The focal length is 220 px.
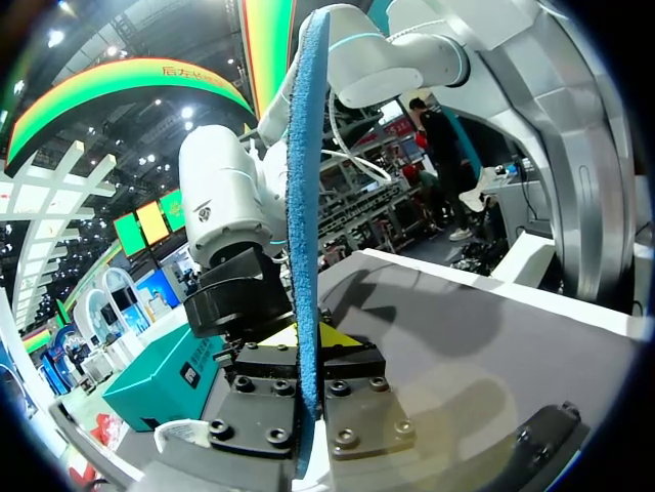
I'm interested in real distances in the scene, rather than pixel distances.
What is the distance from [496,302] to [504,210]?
0.843m

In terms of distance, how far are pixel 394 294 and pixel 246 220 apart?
388 millimetres

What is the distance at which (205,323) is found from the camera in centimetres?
12.3

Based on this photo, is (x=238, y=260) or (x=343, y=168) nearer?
(x=238, y=260)

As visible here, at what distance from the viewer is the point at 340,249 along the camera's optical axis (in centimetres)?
245.1

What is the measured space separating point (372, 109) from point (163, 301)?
21.949 ft

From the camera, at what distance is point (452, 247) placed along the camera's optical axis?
79.10 inches

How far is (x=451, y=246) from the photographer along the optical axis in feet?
6.669

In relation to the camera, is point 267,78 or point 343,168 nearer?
point 343,168

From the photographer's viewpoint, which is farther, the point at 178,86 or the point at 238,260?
the point at 178,86

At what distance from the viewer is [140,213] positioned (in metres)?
4.900

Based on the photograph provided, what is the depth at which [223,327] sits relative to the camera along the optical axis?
13.3 centimetres

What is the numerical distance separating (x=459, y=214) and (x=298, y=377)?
2.626 meters

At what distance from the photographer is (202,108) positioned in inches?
153.19

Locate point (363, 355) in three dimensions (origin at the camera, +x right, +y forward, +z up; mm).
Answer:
(17, 77, -43)

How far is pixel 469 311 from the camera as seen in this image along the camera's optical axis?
11.10 inches

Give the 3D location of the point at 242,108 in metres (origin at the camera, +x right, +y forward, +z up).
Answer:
(-2.008, 4.512, 3.525)
